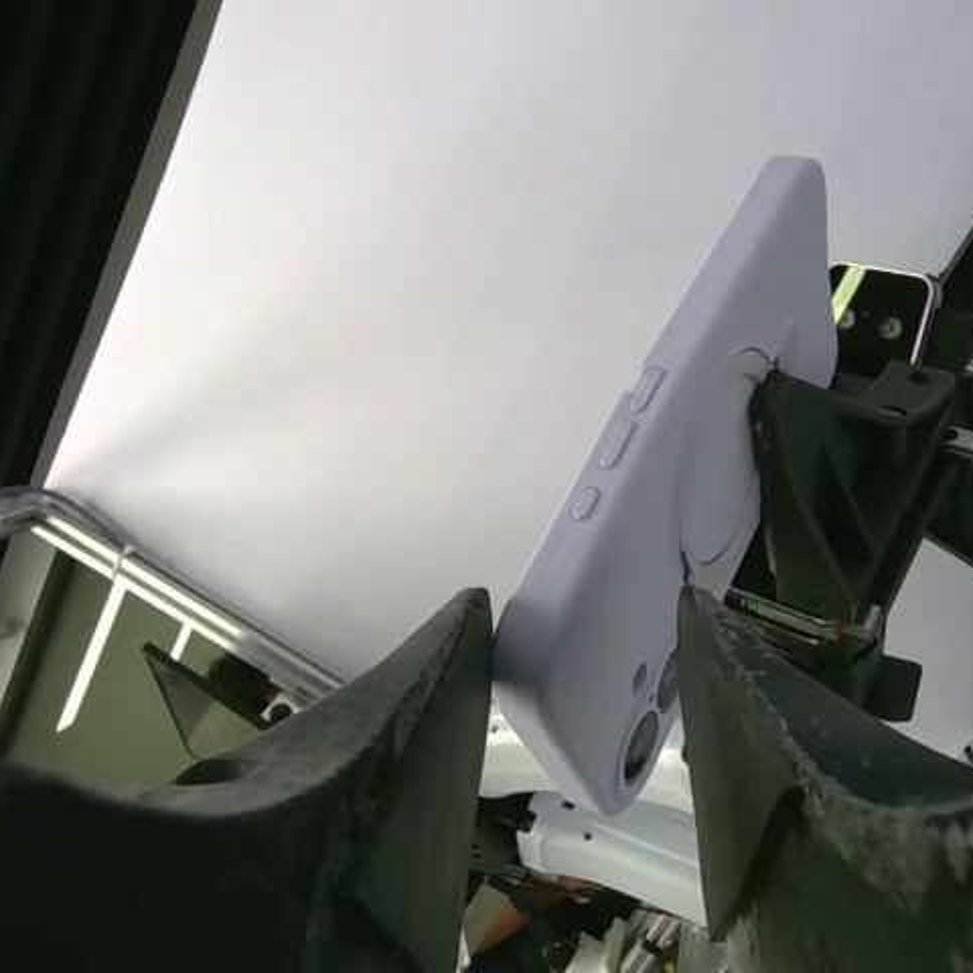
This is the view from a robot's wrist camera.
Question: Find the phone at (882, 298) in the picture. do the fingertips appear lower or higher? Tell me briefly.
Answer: The fingertips are lower in the picture.

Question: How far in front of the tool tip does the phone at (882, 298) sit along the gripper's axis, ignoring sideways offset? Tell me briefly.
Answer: 0.183 meters.

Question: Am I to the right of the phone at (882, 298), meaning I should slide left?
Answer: Nope

